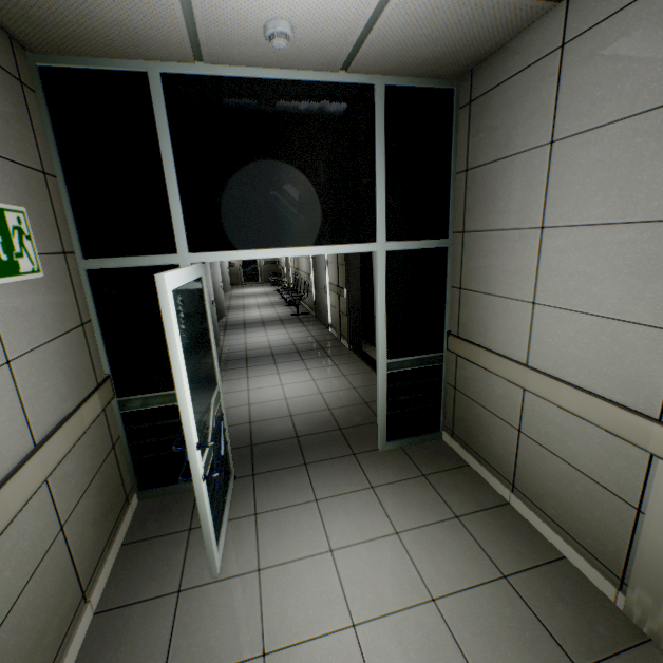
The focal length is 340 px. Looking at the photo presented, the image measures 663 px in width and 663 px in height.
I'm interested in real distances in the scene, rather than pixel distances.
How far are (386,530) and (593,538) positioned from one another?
1284 mm

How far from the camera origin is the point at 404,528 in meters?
2.52

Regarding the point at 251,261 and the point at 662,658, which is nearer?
the point at 662,658

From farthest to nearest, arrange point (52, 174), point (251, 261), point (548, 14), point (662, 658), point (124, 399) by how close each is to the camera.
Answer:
1. point (251, 261)
2. point (124, 399)
3. point (52, 174)
4. point (548, 14)
5. point (662, 658)

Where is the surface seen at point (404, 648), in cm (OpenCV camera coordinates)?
(39, 168, 178)

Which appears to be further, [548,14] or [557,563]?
[557,563]

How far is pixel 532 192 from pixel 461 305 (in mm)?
1090

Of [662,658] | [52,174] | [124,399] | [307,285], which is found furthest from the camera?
[307,285]

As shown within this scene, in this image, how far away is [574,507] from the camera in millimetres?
2157

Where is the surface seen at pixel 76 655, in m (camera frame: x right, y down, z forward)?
(-1.38, 1.75, 1.81)

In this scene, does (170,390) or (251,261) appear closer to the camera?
(170,390)

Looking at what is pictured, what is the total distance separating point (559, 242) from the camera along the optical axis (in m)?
2.06

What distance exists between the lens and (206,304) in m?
2.67

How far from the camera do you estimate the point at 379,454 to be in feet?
11.1

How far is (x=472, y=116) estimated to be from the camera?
2.66m

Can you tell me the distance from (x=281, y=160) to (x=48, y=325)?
1.90 metres

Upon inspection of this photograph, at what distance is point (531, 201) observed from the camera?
2.22 metres

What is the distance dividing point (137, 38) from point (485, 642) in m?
3.89

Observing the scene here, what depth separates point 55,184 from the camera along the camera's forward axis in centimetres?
222

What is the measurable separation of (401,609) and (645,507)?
4.68 feet

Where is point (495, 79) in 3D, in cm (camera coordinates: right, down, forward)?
(116, -177, 240)

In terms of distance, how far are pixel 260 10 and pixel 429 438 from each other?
3.62 m

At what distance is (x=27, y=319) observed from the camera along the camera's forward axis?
1775 millimetres
